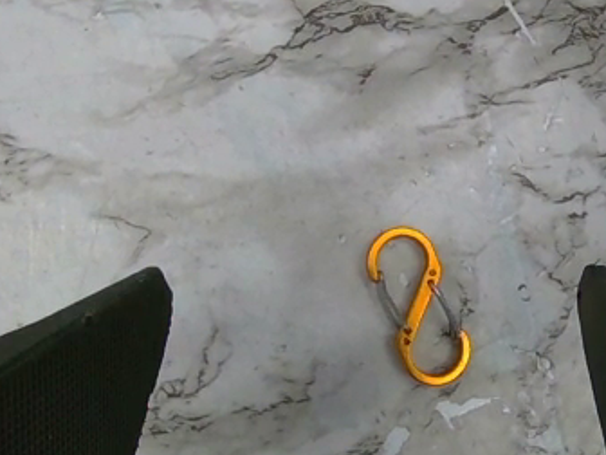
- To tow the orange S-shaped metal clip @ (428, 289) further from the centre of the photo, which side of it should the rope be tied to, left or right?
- right
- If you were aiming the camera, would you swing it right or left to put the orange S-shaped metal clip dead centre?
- right
